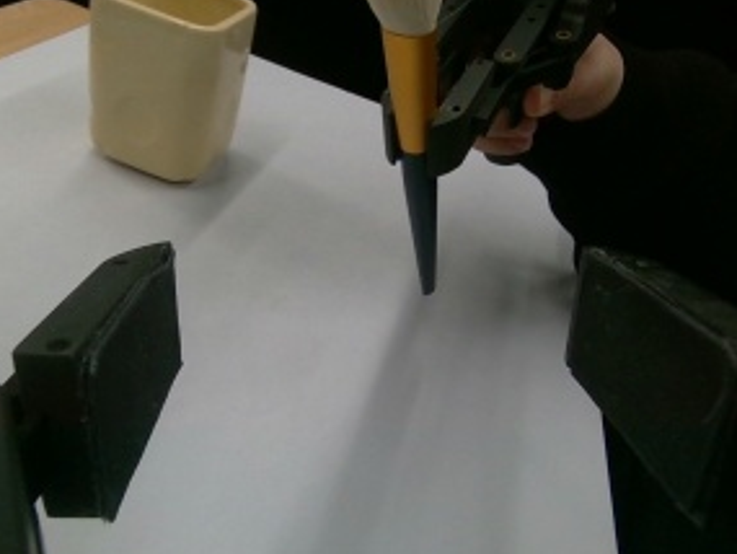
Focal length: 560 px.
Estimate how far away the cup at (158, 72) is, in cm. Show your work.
Real size ≈ 9.5 cm
Opposite edges: (88, 59), (241, 88)
Size in the image = √((241 - 88)² + (88 - 59)²) = 156 px
Distance from the camera = focal length · real size / size in the image = 560 · 9.5 / 156 = 34.1 cm
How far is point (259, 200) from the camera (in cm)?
39.7
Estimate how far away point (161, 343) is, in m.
0.092
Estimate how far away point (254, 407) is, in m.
0.275
